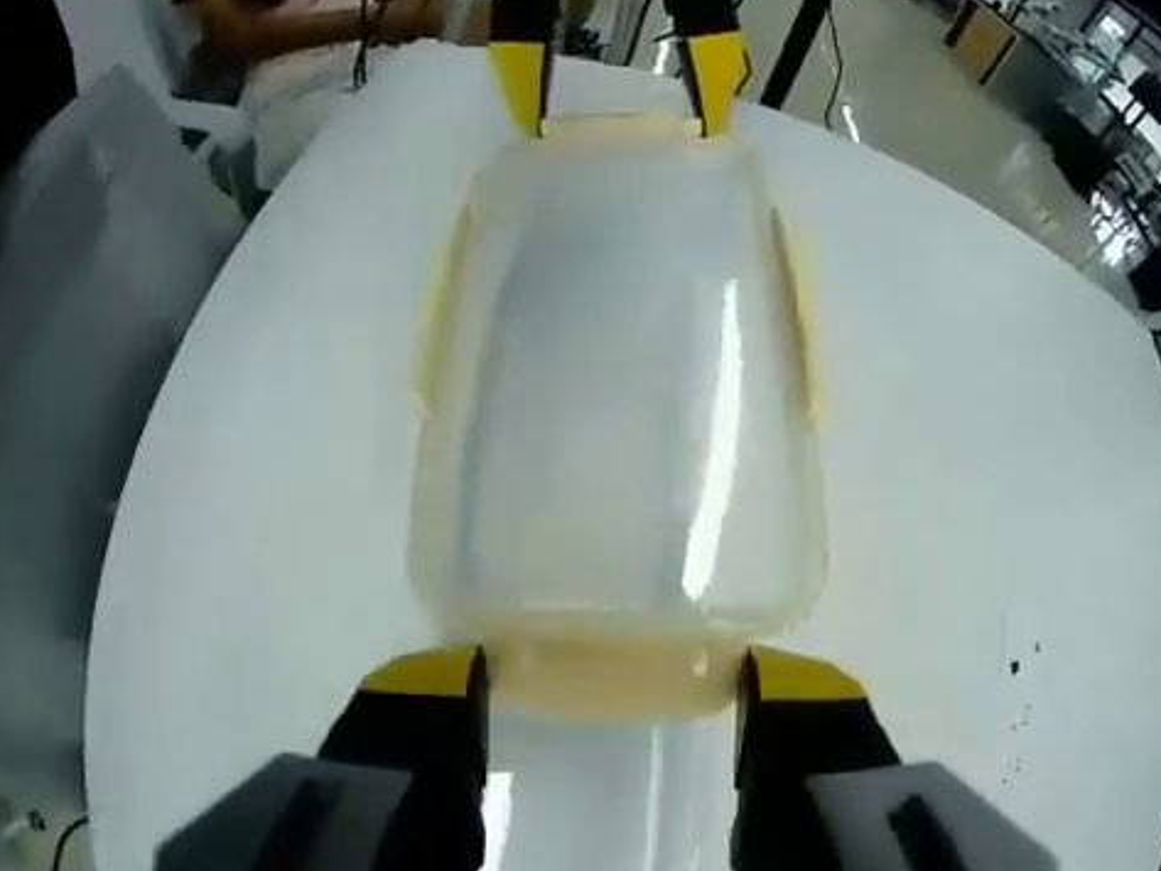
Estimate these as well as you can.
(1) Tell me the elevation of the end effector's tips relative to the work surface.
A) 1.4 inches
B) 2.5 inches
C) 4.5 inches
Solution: C
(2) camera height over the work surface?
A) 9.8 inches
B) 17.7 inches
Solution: A
